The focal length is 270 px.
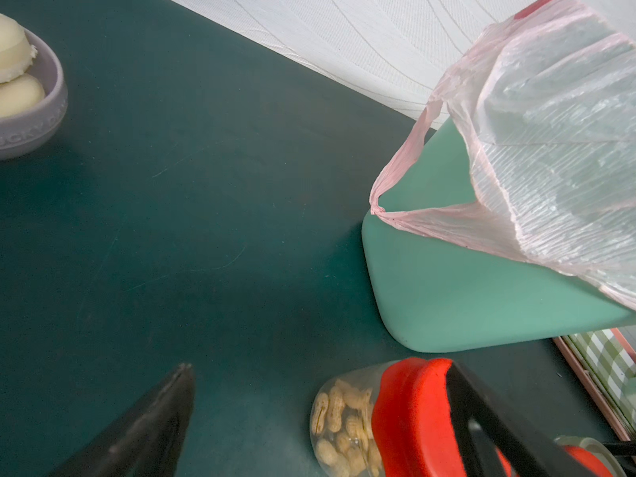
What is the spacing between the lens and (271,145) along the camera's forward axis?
14.01 inches

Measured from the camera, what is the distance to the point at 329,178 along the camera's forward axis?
1.234 ft

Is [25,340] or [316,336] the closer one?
[25,340]

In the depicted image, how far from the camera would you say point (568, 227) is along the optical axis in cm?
14.0

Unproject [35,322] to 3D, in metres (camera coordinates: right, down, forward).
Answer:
(-0.190, 0.053, 0.182)

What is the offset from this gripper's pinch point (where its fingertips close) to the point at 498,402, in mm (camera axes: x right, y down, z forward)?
(49, -5, -23)

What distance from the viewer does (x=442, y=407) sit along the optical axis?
13.6 cm

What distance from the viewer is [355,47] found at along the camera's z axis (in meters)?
0.472

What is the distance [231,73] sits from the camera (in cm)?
38.5

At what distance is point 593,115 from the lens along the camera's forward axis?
0.126 metres

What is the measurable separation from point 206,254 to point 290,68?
14.12 inches

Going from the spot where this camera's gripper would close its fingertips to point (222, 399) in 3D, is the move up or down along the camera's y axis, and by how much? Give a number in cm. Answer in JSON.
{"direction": "down", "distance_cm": 6.8}

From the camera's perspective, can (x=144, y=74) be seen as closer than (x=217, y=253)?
No

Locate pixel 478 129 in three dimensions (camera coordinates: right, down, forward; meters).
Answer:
(0.098, -0.062, 0.161)

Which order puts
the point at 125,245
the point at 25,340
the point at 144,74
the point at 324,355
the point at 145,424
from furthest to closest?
the point at 144,74, the point at 324,355, the point at 125,245, the point at 25,340, the point at 145,424

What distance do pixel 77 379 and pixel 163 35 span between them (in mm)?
395

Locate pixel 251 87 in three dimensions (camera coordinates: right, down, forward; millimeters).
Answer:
(-99, -210, 390)

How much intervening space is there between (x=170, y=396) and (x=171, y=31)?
45.9cm

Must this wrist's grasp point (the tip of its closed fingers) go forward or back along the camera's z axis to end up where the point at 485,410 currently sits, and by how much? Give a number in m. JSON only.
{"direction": "back", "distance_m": 0.021}

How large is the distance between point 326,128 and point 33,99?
32.9 cm

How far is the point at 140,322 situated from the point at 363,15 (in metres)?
0.511

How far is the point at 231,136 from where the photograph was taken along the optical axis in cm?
33.2

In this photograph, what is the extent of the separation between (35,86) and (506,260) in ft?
1.195

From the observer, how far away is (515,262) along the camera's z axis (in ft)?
0.572

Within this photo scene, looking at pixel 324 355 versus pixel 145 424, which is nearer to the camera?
pixel 145 424

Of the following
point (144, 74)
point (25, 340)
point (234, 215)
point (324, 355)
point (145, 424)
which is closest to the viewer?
point (145, 424)

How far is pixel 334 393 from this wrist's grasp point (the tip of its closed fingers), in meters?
0.158
